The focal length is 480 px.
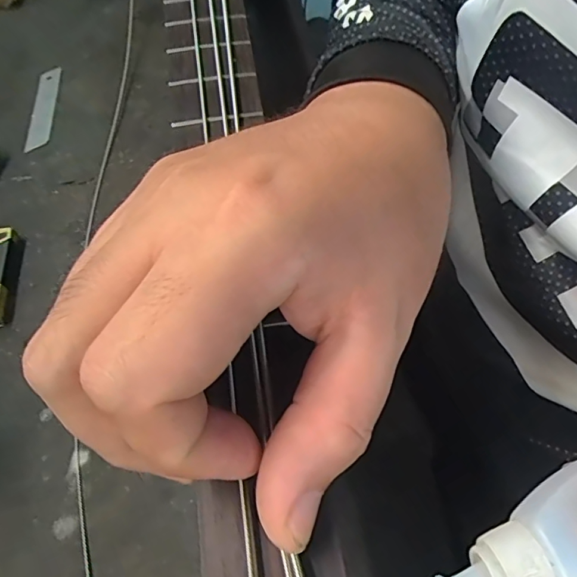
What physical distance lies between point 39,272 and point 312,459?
261 millimetres

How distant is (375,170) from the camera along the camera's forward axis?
0.430 ft

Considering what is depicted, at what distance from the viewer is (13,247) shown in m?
0.32

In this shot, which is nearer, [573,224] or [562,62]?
[562,62]

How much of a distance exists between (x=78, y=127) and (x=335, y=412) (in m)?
0.37

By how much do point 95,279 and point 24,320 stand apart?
21.5 centimetres

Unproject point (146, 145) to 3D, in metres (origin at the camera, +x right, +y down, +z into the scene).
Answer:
(-0.113, -0.114, 0.381)

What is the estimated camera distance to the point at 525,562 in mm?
115

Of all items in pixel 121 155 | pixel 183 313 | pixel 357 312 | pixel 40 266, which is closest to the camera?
pixel 183 313

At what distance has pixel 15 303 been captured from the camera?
30.4cm

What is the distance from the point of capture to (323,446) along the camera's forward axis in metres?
0.12

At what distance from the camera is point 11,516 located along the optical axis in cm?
23.7

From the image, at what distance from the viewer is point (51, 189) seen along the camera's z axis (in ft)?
1.16

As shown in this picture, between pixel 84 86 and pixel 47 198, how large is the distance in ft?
0.47

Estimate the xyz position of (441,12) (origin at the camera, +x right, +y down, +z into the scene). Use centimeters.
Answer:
(8.9, -16.0, 27.8)

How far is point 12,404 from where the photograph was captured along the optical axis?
0.27m

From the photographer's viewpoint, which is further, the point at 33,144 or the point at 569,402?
the point at 33,144

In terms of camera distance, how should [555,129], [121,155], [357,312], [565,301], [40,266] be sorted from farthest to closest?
[121,155]
[40,266]
[565,301]
[555,129]
[357,312]

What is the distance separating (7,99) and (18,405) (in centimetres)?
27.5

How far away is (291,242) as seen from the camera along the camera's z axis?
10.9cm

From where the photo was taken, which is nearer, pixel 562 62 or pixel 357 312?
pixel 357 312

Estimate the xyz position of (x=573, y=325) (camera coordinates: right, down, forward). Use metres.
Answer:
(0.143, 0.018, 0.240)

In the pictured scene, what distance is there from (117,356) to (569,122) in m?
0.20
